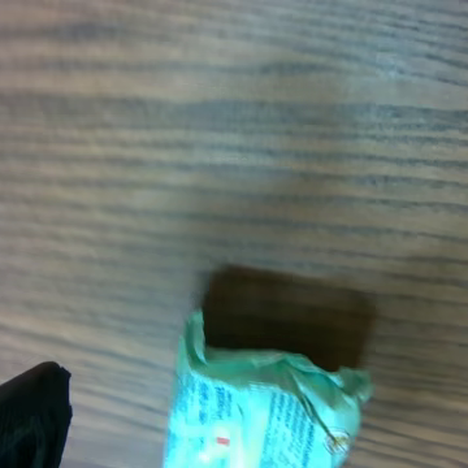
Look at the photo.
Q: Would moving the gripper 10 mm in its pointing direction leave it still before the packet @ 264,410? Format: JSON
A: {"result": true}
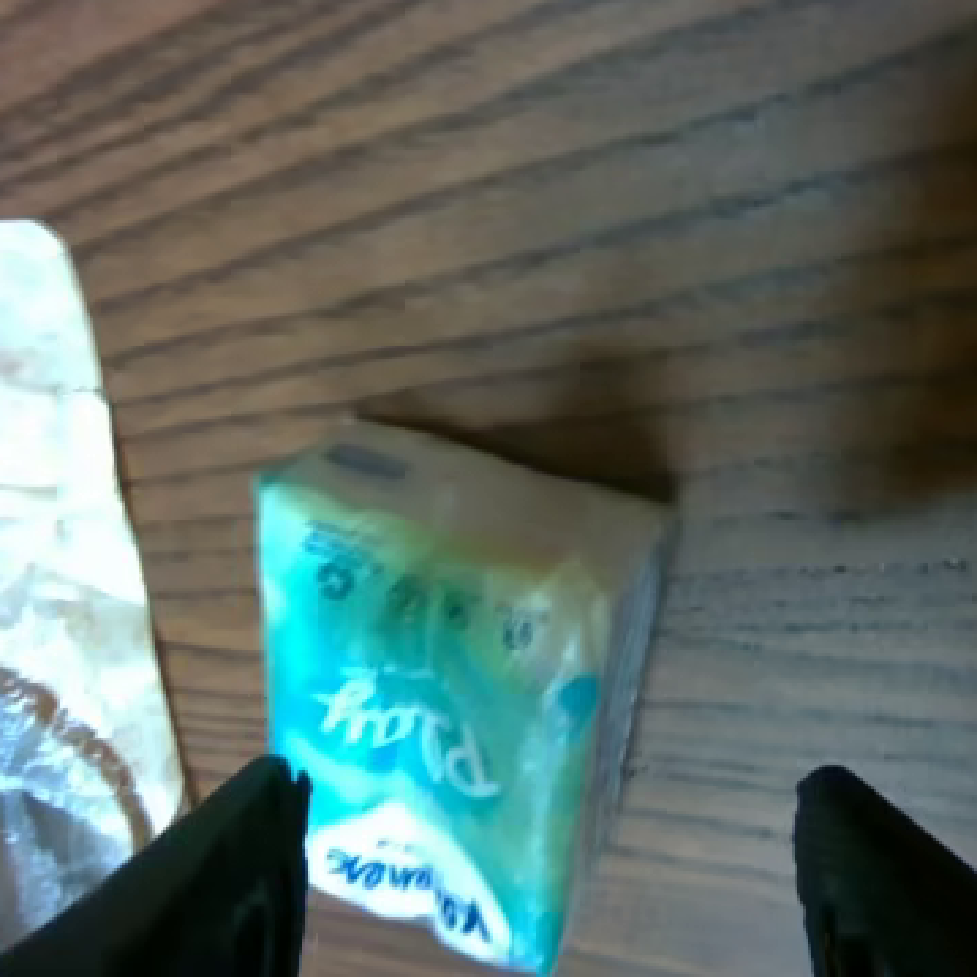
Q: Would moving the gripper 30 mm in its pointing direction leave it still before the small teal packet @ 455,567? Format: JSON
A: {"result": false}
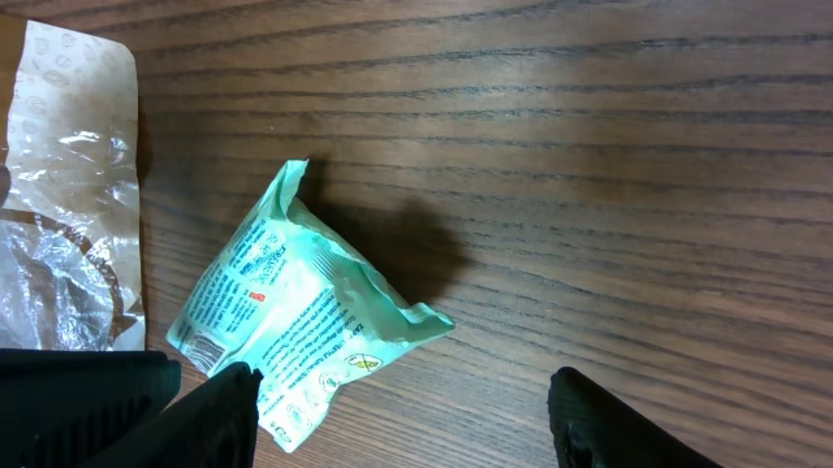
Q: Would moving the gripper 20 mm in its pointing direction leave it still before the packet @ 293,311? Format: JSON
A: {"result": true}
